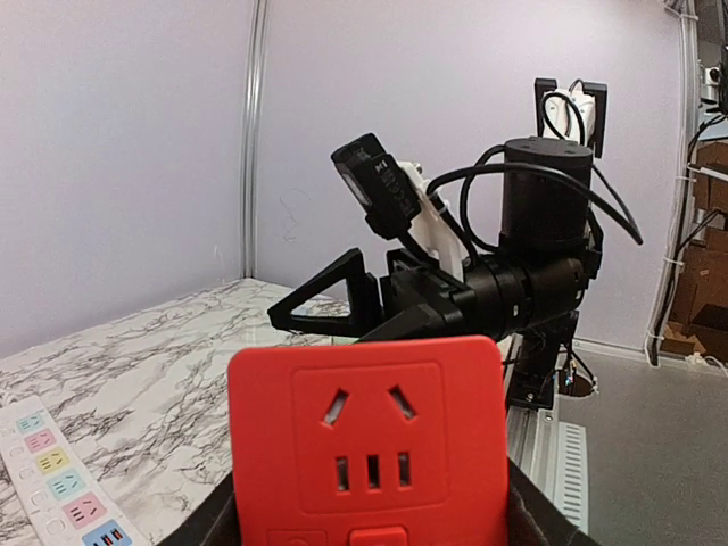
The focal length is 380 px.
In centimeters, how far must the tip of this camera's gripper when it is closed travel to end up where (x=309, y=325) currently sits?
18.7

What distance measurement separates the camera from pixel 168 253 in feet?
2.651

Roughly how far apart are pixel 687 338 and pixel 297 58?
1.779 metres

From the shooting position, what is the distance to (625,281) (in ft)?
2.141

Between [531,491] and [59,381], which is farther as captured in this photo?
[59,381]

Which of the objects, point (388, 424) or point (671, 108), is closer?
point (388, 424)

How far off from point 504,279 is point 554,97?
295mm

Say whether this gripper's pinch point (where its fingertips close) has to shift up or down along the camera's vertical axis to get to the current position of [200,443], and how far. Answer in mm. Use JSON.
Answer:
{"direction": "down", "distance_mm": 128}

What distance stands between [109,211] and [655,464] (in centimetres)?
99.7

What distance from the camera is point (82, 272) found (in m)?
0.611

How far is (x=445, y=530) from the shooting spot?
6.9 centimetres

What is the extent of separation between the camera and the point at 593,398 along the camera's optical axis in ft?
1.638

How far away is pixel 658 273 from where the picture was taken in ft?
2.030

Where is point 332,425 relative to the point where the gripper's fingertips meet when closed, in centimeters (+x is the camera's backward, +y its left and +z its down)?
(2.1, 0.9, -2.5)

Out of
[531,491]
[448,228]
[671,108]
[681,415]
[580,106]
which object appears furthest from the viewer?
[671,108]

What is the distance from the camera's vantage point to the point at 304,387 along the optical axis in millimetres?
73

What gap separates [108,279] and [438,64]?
828 mm

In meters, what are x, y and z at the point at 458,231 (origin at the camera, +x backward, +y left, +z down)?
(-0.205, -0.048, -0.027)

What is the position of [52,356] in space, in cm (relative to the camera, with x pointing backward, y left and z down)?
(-48.9, 53.9, 12.8)

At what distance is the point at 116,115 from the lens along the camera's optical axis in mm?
613

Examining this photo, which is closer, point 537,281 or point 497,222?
point 537,281

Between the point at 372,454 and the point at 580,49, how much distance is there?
830 millimetres

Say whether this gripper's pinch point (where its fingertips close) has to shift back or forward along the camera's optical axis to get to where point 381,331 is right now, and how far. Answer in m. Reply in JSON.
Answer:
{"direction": "forward", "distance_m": 0.083}

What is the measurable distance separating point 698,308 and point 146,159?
7.666 ft

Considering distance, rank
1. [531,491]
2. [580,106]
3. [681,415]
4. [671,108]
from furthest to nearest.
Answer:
[671,108]
[681,415]
[580,106]
[531,491]

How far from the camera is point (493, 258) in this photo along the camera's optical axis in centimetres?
23.8

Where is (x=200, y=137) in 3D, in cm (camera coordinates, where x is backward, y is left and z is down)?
(-82.6, 41.3, -34.9)
